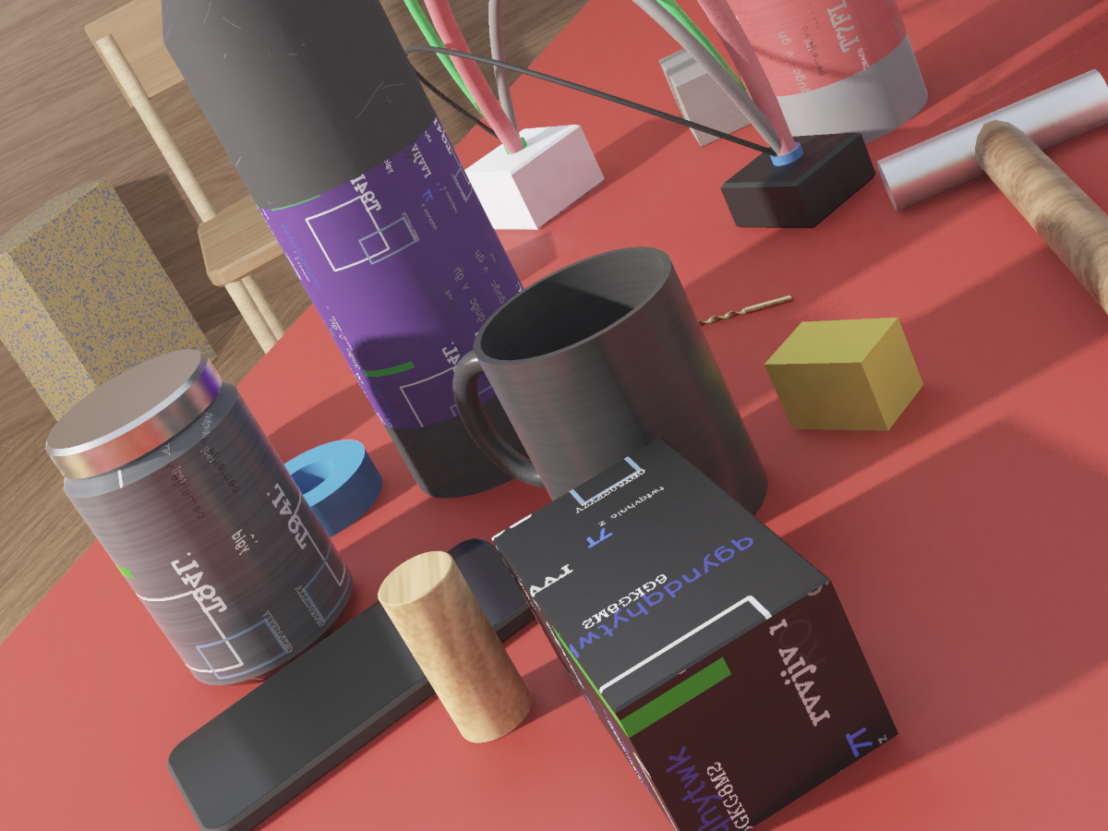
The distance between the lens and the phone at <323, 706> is 55 cm.
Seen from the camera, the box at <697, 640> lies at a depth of 39 cm.
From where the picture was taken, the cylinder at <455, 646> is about 48 cm away.
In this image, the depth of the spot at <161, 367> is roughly 59 cm.
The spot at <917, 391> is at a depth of 57 cm.
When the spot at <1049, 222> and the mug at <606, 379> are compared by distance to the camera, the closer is the mug at <606, 379>.
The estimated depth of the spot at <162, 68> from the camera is 255 cm.
